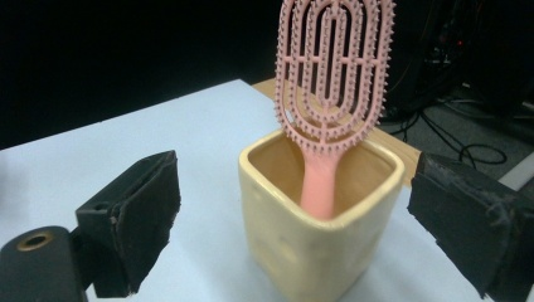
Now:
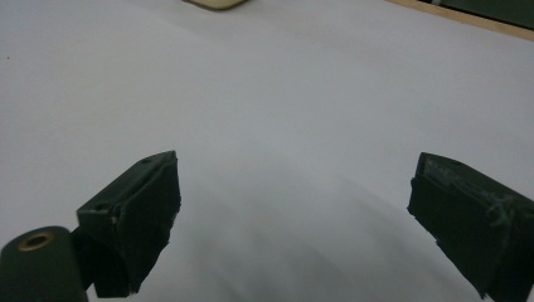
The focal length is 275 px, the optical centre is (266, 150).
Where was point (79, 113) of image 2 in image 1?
out of view
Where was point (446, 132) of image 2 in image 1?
out of view
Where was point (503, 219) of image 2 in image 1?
on the gripper
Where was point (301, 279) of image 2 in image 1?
out of view
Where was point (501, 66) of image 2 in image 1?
out of view
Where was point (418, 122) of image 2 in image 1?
out of view
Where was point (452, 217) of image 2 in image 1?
on the gripper
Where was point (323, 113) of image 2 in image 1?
out of view
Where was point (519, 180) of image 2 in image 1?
out of view
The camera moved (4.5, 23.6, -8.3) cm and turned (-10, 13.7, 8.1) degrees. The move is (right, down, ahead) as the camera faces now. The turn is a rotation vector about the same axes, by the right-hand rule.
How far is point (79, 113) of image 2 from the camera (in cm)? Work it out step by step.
Match in image 1: out of view, so can't triangulate
Estimated depth ~ 18.5 cm
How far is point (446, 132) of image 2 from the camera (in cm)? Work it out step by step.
Match in image 1: out of view, so can't triangulate
Estimated depth ~ 18.4 cm
